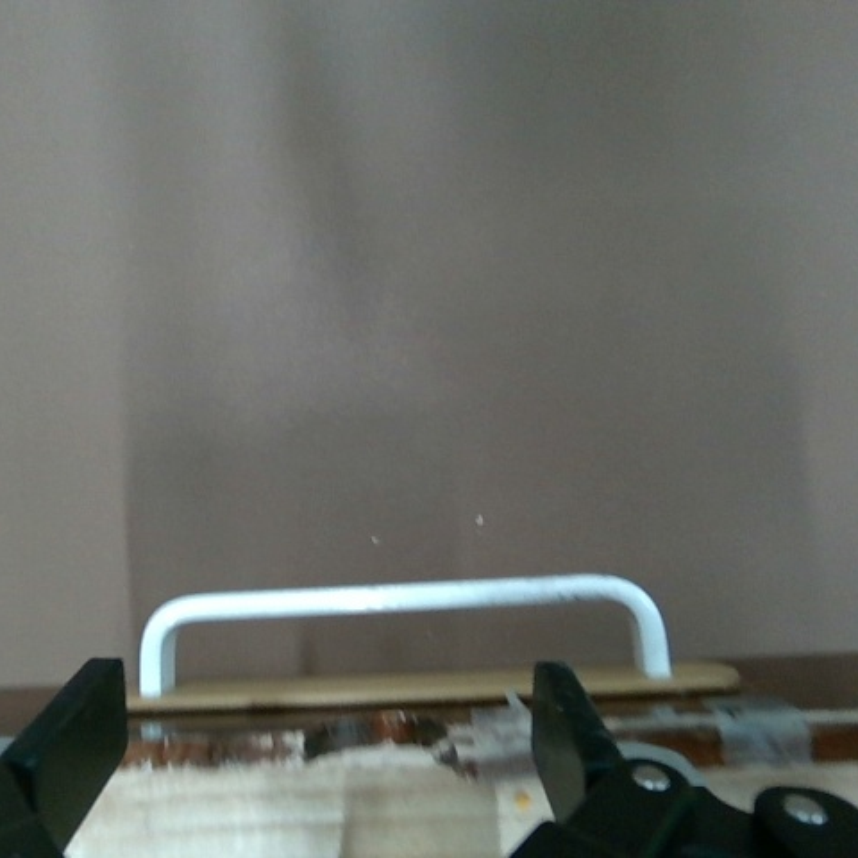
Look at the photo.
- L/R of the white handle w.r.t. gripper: Right.
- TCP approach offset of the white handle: 6.8 centimetres.
